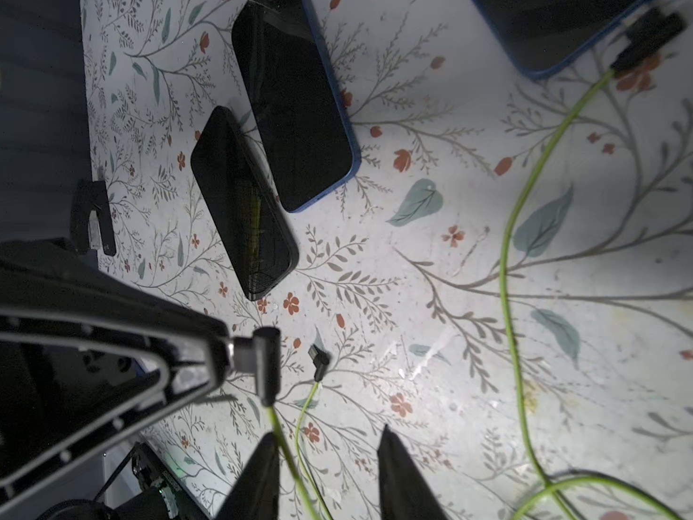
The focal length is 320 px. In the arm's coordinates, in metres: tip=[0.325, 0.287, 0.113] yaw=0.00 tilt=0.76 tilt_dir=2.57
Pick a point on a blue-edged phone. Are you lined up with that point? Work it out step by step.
Blue-edged phone: at (276, 36)
Where the gripper would land if lowered straight down: (450, 358)
Gap right in the picture ≈ -0.120 m
Gap up in the picture ≈ 0.189 m
Picture right, in the arm's axes = (cos(yaw), sin(yaw)) = (cos(0.00), sin(0.00)) = (1.000, 0.000)
Picture up, in the arm's axes = (-sin(yaw), cos(yaw)) = (0.000, 1.000)
Move = gap right × picture right + gap up × picture up = -0.120 × (1.000, 0.000) + 0.189 × (0.000, 1.000) = (-0.120, 0.189) m
New position = tip + move = (0.325, 0.287) + (-0.120, 0.189) = (0.205, 0.476) m
Distance to move = √((-0.120)² + 0.189²) = 0.224 m
Lined up (within 0.02 m)? 0.224 ≥ 0.02, so no
